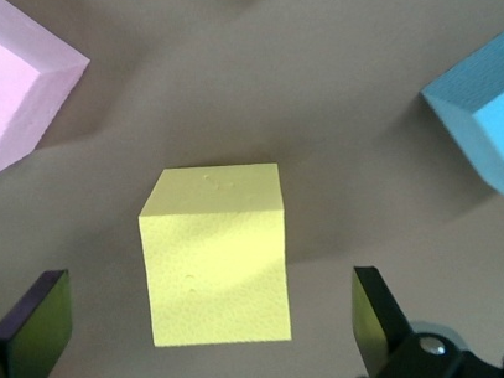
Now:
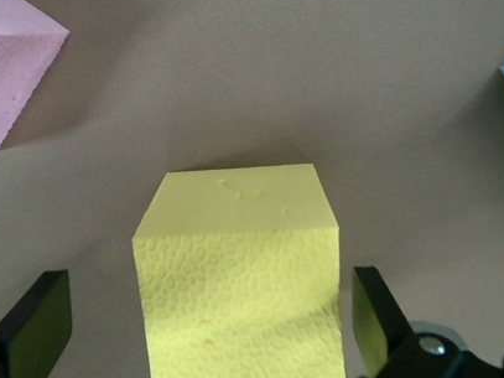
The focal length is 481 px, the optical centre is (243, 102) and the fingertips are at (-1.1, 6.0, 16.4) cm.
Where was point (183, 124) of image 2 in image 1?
[177, 132]
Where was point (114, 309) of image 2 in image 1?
[122, 274]
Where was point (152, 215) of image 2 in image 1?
[153, 200]
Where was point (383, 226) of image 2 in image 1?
[330, 211]
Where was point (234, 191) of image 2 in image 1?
[214, 183]
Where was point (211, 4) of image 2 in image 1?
[198, 40]
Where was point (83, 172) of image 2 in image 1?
[99, 168]
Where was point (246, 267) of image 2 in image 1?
[218, 237]
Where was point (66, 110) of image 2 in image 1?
[86, 120]
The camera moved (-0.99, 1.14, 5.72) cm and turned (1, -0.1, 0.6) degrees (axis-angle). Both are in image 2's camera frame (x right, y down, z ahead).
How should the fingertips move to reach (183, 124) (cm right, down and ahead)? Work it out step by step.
Match in image 1: (177, 132)
Lens distortion: small
Corrected for the turn = (177, 132) rotated by (-1, 0.1, -0.6) degrees = (178, 141)
Parallax in y = 141 - 124 = 17 px
Pixels from centre = 141 - 102 = 39 px
Depth = (focal length · move down - pixels from centre · move ahead) / parallax = (481 · 1.14 - 39 · 5.72) / 17 = (548.34 - 223.08) / 17 = 325.26 / 17 = 19.1 cm
Right of the camera = (x - centre x) · depth / focal length = (183 - 243) · 19.1 / 481 = -2.4 cm
Down from the camera = (y - centre y) · depth / focal length = (124 - 102) · 19.1 / 481 = 0.9 cm
Offset = (right, down, depth) - fingertips = (-2.4, 0.9, 19.1) - (-1.1, 6.0, 16.4) = (-1.3, -5.1, 2.7) cm
Between the fingers? no
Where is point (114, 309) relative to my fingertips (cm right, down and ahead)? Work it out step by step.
Match in image 1: (122, 274)
Lens distortion: small
Corrected for the turn = (122, 274) rotated by (-1, 0.1, -0.6) degrees = (124, 285)
Parallax in y = 285 - 309 = -24 px
Pixels from centre = 285 - 102 = 183 px
Depth = (focal length · move down - pixels from centre · move ahead) / parallax = (481 · 1.14 - 183 · 5.72) / (-24) = (548.34 - 1046.76) / (-24) = -498.42 / (-24) = 20.8 cm
Right of the camera = (x - centre x) · depth / focal length = (114 - 243) · 20.8 / 481 = -5.6 cm
Down from the camera = (y - centre y) · depth / focal length = (309 - 102) · 20.8 / 481 = 9.0 cm
Offset = (right, down, depth) - fingertips = (-5.6, 9.0, 20.8) - (-1.1, 6.0, 16.4) = (-4.5, 3.0, 4.4) cm
Between the fingers? no
